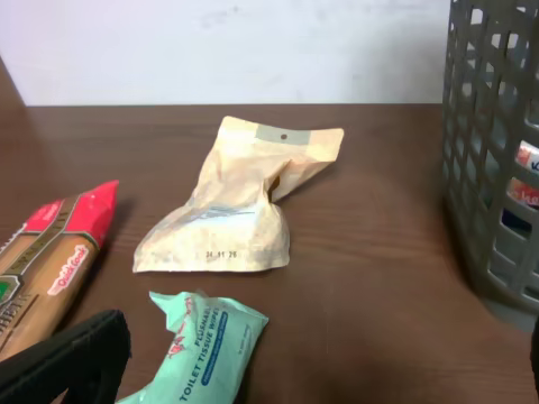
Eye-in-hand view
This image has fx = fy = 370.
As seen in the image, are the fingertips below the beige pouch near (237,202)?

Yes.

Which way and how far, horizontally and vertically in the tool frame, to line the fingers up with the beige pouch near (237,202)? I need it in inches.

2 in to the left / 3 in down.

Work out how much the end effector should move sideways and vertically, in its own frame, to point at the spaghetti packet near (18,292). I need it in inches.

8 in to the left / 4 in down.

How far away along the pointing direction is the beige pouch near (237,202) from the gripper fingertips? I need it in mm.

Approx. 231 mm.

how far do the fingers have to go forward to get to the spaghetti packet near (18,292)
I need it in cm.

Approx. 14 cm.

